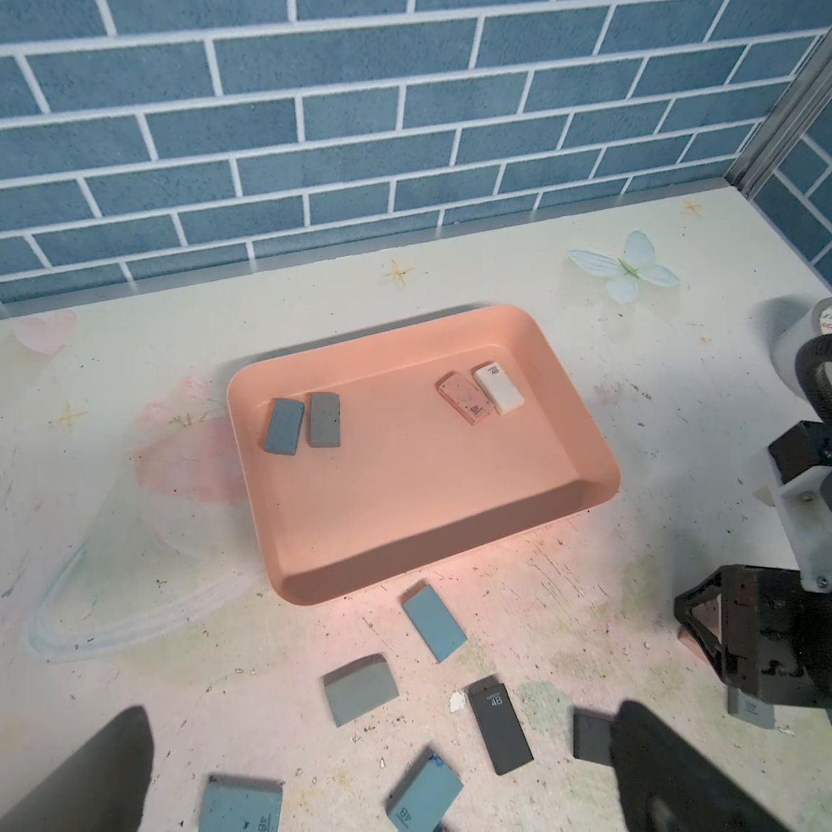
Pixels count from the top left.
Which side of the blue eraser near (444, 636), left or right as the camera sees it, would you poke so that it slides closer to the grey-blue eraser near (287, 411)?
right

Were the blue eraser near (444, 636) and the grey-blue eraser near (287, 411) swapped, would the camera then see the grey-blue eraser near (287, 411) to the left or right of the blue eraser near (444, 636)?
right

